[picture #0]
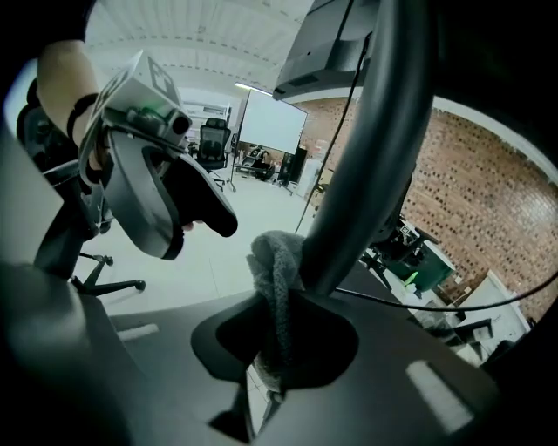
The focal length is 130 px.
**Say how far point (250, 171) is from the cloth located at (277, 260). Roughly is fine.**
3906 mm.

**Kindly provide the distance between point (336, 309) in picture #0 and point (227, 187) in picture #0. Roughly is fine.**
2534 mm.

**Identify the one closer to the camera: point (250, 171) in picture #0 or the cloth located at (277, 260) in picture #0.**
The cloth located at (277, 260) in picture #0.

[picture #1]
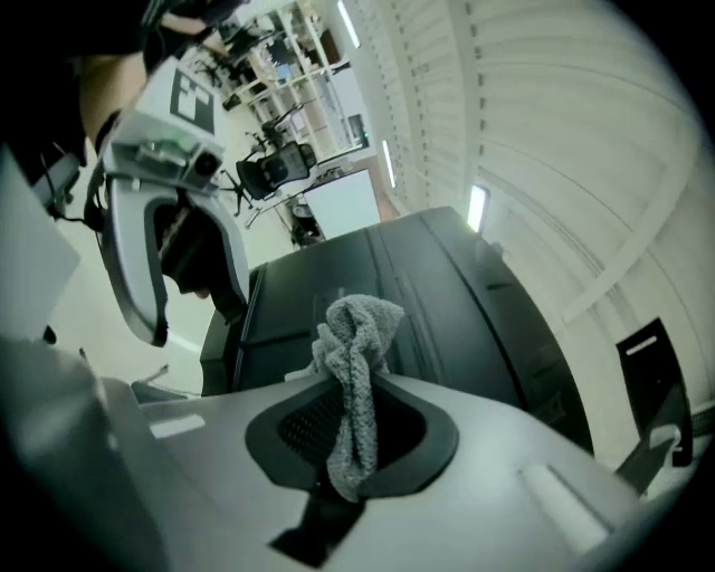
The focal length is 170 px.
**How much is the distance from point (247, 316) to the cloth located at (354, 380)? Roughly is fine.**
378 mm.

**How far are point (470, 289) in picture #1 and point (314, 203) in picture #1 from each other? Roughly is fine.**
2328 mm.

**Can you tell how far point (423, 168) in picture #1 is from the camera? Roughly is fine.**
2802 mm.

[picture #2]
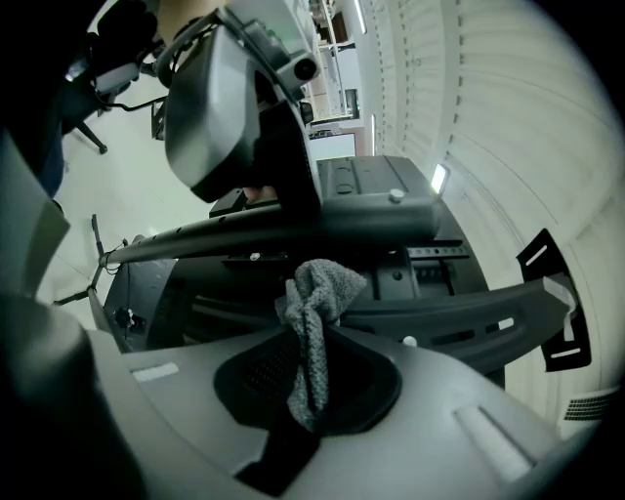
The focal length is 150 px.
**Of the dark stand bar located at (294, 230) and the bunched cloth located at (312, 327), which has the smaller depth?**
The bunched cloth.

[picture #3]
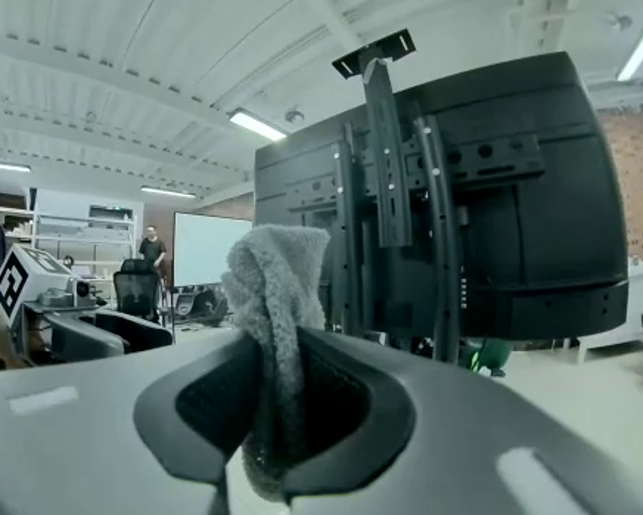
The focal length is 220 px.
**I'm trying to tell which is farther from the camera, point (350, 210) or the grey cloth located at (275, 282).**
Point (350, 210).

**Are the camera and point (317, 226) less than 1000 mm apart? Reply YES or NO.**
YES.

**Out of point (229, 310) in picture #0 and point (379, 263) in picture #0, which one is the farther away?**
Point (379, 263) in picture #0.

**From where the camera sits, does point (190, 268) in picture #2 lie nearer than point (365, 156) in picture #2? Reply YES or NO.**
YES.

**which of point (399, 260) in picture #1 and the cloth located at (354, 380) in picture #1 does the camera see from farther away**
Point (399, 260) in picture #1.

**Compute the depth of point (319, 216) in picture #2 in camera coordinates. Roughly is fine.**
127 mm.

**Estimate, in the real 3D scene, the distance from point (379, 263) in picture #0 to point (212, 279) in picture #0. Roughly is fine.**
1586 mm.

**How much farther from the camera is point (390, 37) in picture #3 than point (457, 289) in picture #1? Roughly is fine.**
196 mm.

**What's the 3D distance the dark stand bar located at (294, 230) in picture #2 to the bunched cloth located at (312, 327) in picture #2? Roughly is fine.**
81 mm.

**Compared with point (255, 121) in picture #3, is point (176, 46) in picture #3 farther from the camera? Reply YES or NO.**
NO.

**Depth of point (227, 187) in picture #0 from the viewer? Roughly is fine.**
2288 mm.

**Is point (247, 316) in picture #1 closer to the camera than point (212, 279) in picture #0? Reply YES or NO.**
YES.

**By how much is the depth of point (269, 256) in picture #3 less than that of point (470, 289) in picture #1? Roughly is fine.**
153 mm.

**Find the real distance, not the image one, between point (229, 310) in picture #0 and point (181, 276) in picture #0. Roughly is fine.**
912 mm.

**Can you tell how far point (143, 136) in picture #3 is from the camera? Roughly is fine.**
2287 mm.

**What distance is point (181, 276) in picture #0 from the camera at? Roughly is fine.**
691 mm.

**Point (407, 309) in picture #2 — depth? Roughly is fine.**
107 mm.

